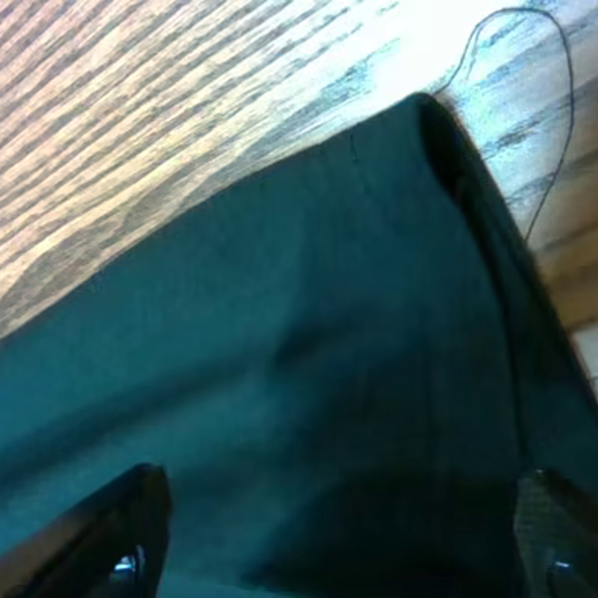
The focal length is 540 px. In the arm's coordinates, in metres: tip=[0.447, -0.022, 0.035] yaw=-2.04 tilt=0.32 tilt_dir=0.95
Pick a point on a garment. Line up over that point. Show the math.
Garment: pixel (311, 351)
Where the gripper would land: (391, 388)
Gap right in the image ≈ -0.020 m
Gap up in the image ≈ 0.007 m
Image right, in the arm's axes = (cos(yaw), sin(yaw)) = (cos(-2.04), sin(-2.04)) = (-0.452, -0.892)
Image up, in the arm's axes = (-sin(yaw), cos(yaw)) = (0.892, -0.452)
Move = gap right * image right + gap up * image up = -0.020 * (-0.452, -0.892) + 0.007 * (0.892, -0.452) = (0.015, 0.015) m
Target = tip + move = (0.447, -0.022) + (0.015, 0.015) = (0.462, -0.007) m
Distance to move = sqrt(0.015^2 + 0.015^2) = 0.021 m
Lined up to begin with (within 0.02 m)? 0.021 >= 0.02, so no
